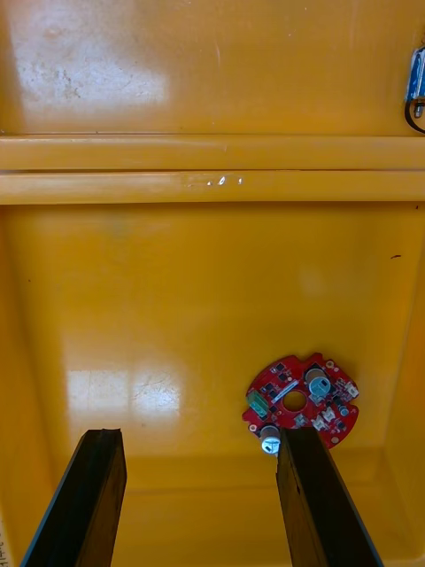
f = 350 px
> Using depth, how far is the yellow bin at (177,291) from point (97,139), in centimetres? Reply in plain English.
It comes to 12.4 centimetres.
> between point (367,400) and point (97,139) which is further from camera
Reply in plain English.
Point (367,400) is the more distant one.
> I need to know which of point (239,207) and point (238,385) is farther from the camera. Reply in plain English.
Point (238,385), it's more distant.
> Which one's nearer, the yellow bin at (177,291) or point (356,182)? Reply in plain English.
Point (356,182), it seems.
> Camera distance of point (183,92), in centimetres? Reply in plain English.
The camera is 21.7 centimetres from point (183,92).
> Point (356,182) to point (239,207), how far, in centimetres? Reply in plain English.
Approximately 8.3 centimetres.
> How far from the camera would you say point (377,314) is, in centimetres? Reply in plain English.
That's 27.0 centimetres.
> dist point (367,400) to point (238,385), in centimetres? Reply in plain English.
approx 11.2 centimetres
